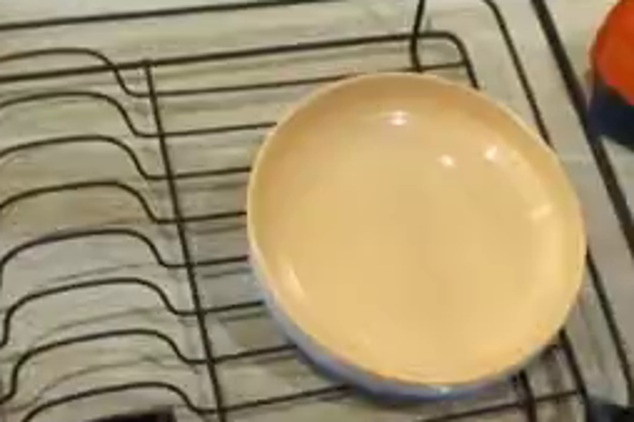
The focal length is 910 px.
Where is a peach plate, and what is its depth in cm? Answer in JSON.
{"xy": [415, 218], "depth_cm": 48.5}
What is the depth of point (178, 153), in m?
0.52
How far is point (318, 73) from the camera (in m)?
0.56
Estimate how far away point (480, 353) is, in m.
0.46
